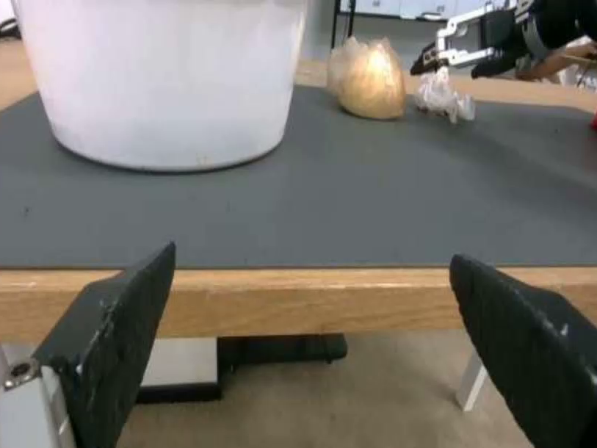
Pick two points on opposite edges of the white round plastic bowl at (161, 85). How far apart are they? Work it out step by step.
Physical size ≈ 17.6 cm
Opposite edges: (37, 85), (292, 85)
Apparent size = 292 − 37 = 255 px
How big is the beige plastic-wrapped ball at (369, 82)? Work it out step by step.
Physical size ≈ 7.5 cm
Opposite edges: (337, 90), (403, 75)
Apparent size = √((403 − 337)² + (90 − 75)²) = 68 px
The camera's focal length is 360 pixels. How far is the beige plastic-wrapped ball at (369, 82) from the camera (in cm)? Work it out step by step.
Depth = focal length × physical size / apparent size = 360 × 7.5 / 68 = 39.7 cm
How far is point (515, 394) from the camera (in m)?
0.10
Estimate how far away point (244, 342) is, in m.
1.25
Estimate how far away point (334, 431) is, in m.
1.06
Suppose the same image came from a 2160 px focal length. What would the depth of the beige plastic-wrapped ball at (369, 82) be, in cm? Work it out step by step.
Depth = focal length × physical size / apparent size = 2160 × 7.5 / 68 = 238.2 cm
